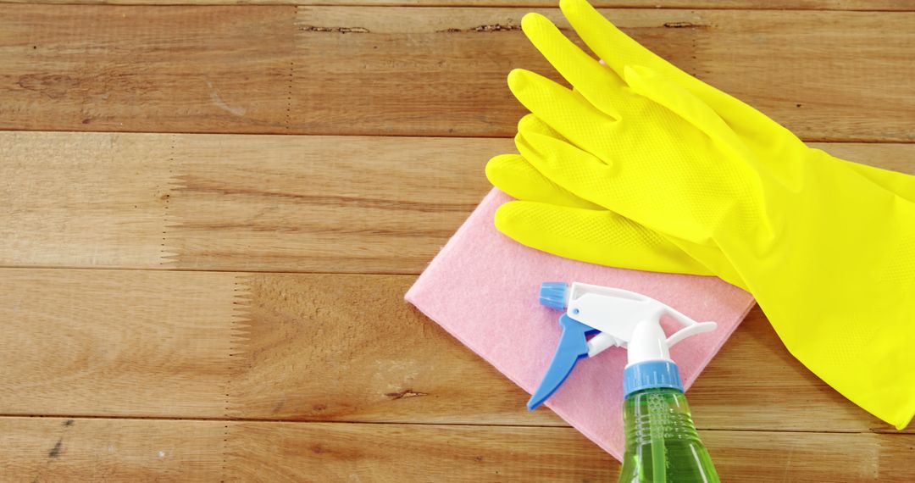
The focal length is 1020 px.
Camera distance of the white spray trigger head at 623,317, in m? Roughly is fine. 0.61 m
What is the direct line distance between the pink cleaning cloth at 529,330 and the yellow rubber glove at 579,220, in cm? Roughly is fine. 8 cm
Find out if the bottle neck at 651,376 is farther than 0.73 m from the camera no
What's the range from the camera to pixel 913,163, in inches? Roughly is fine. 27 in
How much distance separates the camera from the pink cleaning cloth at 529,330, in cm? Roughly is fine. 65 cm
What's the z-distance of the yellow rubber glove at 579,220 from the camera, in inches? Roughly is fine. 26 in
